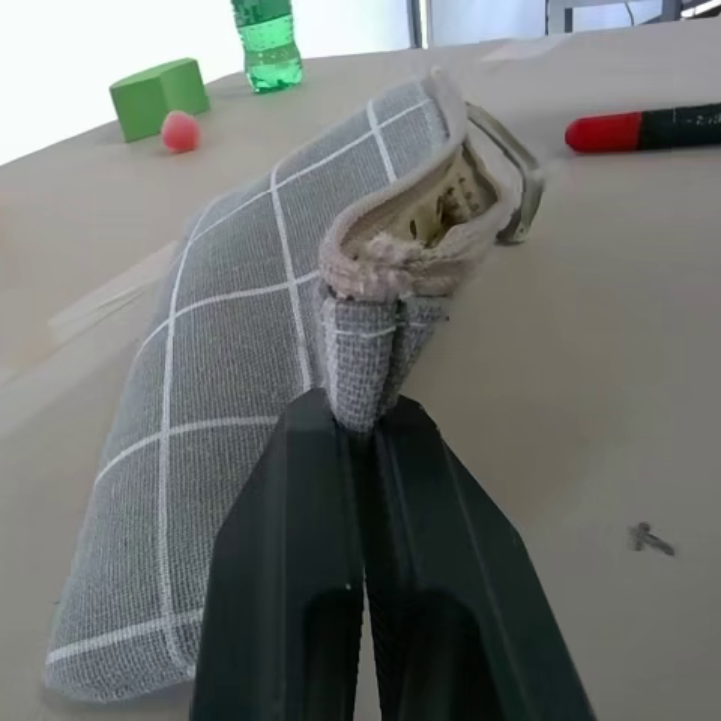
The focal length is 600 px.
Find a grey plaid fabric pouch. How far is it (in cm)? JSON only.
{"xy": [295, 251], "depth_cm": 16.6}
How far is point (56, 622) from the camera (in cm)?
12.5
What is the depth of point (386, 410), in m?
0.08
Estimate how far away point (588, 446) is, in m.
0.15
